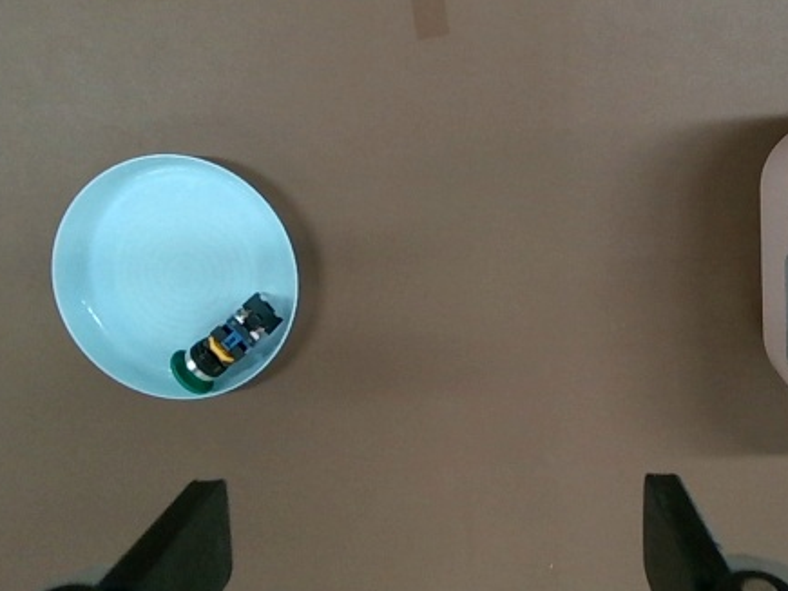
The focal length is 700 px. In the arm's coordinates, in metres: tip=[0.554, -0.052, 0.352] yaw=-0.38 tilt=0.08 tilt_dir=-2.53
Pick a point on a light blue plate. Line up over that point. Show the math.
Light blue plate: pixel (167, 242)
Spot straight below the gripper: (492, 232)
Error right in the image ~ -0.249 m
Error up in the image ~ -0.002 m
Image right, in the arm's axes = (cos(yaw), sin(yaw)) = (cos(-0.38), sin(-0.38)) = (0.929, -0.371)
Image up, in the arm's axes = (-sin(yaw), cos(yaw)) = (0.371, 0.929)
Move = error right * image right + error up * image up = -0.249 * (0.929, -0.371) + (-0.002) * (0.371, 0.929) = (-0.232, 0.091) m
Target = tip + move = (0.554, -0.052) + (-0.232, 0.091) = (0.322, 0.039) m
Distance to move = sqrt((-0.232)**2 + 0.091**2) = 0.249 m
Lined up already (within 0.02 m)? 0.249 >= 0.02, so no
